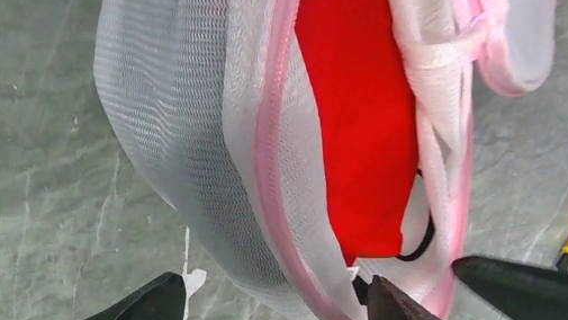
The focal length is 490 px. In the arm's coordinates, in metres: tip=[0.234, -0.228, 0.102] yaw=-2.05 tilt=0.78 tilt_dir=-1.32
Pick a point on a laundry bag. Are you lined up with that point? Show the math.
Laundry bag: at (284, 62)
Going straight down, the gripper lands at: (274, 283)
Gap right in the image ~ -0.007 m (measured in the arm's xy plane; from this camera angle, the point appears right of the landing spot)
Gap up in the image ~ 0.066 m
Image right, in the arm's axes = (cos(yaw), sin(yaw)) = (cos(-2.05), sin(-2.05)) = (-0.461, -0.887)
Image up, in the arm's axes = (-sin(yaw), cos(yaw)) = (0.887, -0.461)
Move = gap right * image right + gap up * image up = -0.007 * (-0.461, -0.887) + 0.066 * (0.887, -0.461) = (0.062, -0.024) m
New position = tip + move = (0.234, -0.228) + (0.062, -0.024) = (0.296, -0.252) m
Length of the move = sqrt(0.062**2 + (-0.024)**2) = 0.066 m
Lined up (within 0.02 m)? 0.066 >= 0.02, so no
